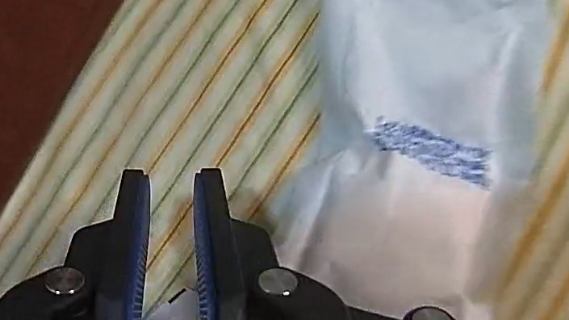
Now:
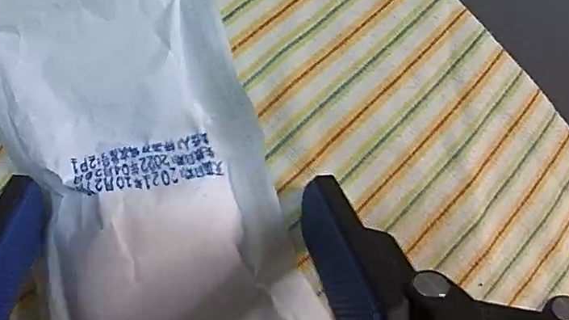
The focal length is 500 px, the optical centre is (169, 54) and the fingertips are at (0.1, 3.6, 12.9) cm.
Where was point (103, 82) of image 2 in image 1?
[430, 67]
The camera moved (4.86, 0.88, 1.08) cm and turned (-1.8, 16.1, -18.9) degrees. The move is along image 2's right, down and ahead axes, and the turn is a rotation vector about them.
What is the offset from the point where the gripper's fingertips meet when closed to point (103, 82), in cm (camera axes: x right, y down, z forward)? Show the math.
Match in image 1: (430, 67)
Lens distortion: too large to triangulate
Estimated depth ≈ 11.8 cm
Right of the camera = (x - centre x) * depth / focal length = (103 - 169) * 11.8 / 500 = -1.6 cm
Down from the camera = (y - centre y) * depth / focal length = (82 - 54) * 11.8 / 500 = 0.7 cm
From the fingertips = (right, down, depth) - fingertips = (-1.6, 0.7, 11.8) - (0.1, 3.6, 12.9) = (-1.7, -2.9, -1.1) cm
Would closing now pinch that exact spot? no
